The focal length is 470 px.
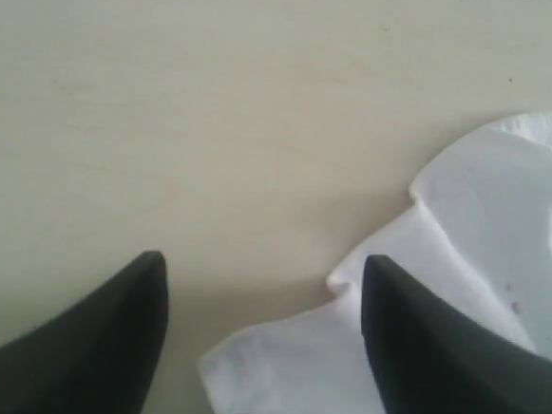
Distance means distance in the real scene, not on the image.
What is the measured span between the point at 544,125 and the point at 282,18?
139 millimetres

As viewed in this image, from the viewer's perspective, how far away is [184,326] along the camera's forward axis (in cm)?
14.2

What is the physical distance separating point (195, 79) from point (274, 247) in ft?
0.205

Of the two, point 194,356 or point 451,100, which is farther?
point 451,100

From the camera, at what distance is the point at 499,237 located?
194 mm

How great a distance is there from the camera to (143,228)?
141 millimetres

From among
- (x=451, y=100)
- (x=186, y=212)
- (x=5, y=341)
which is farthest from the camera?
(x=451, y=100)

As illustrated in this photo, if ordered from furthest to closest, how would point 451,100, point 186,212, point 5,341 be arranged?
point 451,100 > point 186,212 > point 5,341

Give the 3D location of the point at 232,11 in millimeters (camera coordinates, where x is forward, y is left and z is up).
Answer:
(166, 16, 70)

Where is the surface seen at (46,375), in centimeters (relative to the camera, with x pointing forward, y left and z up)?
(7.1, 3.4, -2.5)

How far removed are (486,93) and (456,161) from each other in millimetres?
50

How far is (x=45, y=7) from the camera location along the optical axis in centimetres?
13.8

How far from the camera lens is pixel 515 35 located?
238 mm

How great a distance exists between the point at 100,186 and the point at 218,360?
0.206ft

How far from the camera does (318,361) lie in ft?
0.510

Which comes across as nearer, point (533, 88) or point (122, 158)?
point (122, 158)

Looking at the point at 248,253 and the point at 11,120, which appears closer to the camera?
the point at 11,120

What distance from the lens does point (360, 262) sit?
16.9cm

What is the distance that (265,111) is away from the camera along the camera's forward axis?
0.165 metres

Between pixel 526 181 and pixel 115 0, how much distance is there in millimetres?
173

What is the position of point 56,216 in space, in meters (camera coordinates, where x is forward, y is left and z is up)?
(0.131, 0.061, -0.003)

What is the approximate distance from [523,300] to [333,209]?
9.3 cm

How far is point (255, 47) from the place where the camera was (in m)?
0.168
